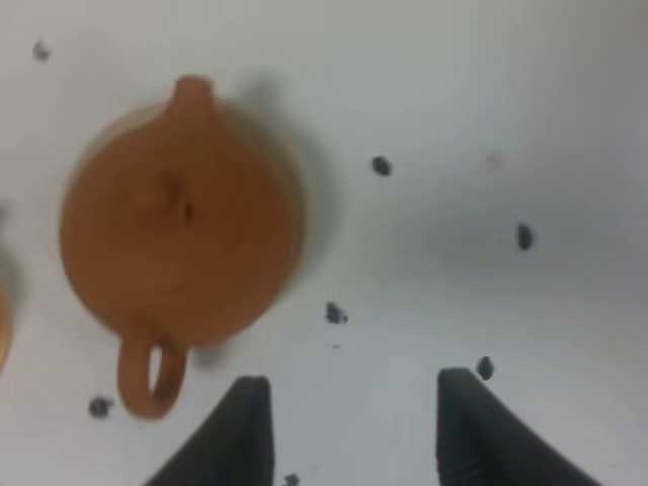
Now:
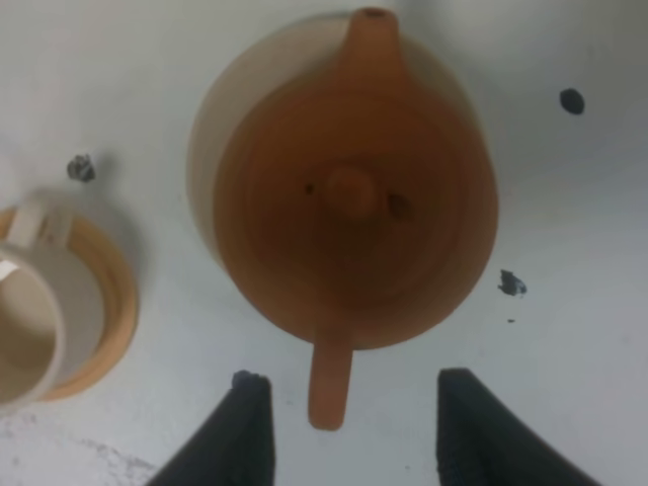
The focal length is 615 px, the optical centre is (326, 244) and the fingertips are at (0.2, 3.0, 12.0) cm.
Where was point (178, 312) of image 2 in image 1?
[45, 342]
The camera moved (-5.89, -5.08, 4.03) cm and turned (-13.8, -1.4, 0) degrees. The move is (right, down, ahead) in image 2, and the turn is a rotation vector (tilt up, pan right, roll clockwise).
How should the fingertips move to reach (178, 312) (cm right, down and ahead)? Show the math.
In image 1: (45, 342)
Lens distortion: small
With the camera's turn undone = (45, 342) rotated by (13.8, 1.4, 0) degrees = (65, 193)
Parallax in y = 193 - 312 = -119 px
Pixels from centre = 193 - 244 = -51 px
Depth = (focal length · move down - pixels from centre · move ahead) / parallax = (615 · (-5.08) - (-51) · 4.03) / (-119) = (-3124.2 - (-205.53)) / (-119) = -2918.67 / (-119) = 24.5 cm
Right of the camera = (x - centre x) · depth / focal length = (178 - 326) · 24.5 / 615 = -5.9 cm
Down from the camera = (y - centre y) · depth / focal length = (312 - 244) · 24.5 / 615 = 2.7 cm
From the fingertips = (right, down, depth) - fingertips = (-5.9, 2.7, 24.5) - (0.2, 3.0, 12.0) = (-6.1, -0.3, 12.5) cm
Between the fingers? no
